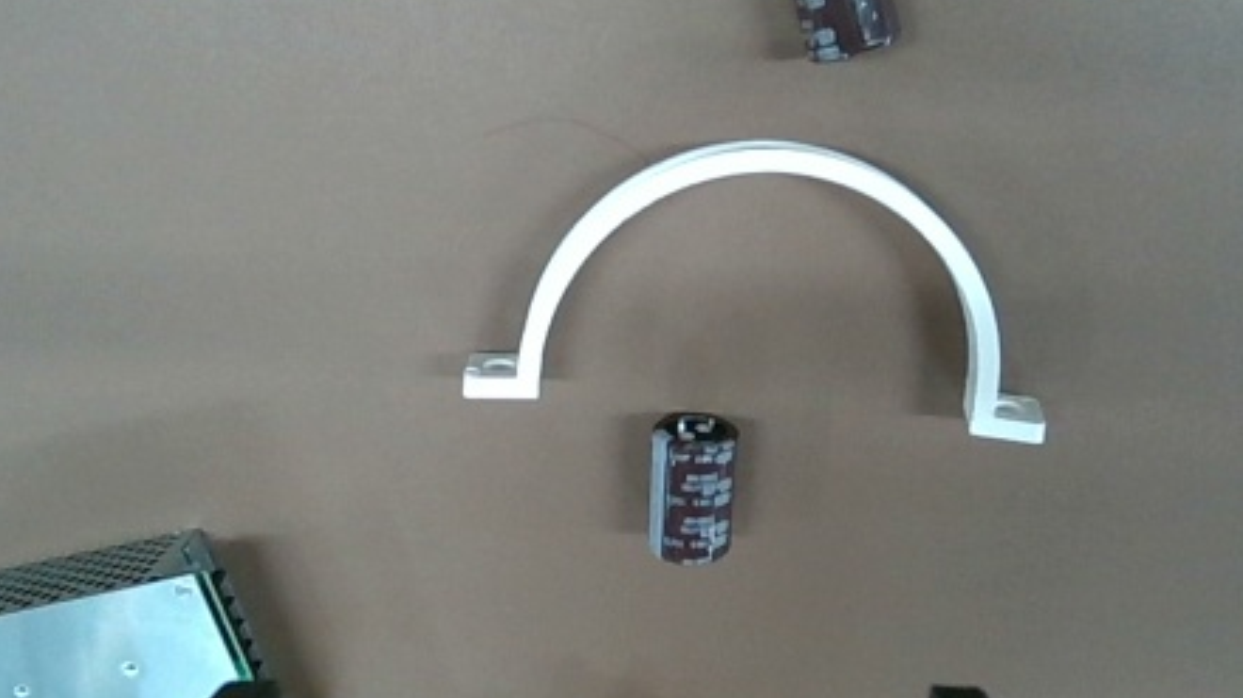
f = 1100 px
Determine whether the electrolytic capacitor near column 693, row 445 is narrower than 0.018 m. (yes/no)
No.
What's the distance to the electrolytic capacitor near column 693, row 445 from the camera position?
0.37 m.
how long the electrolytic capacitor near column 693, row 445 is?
0.05 m.
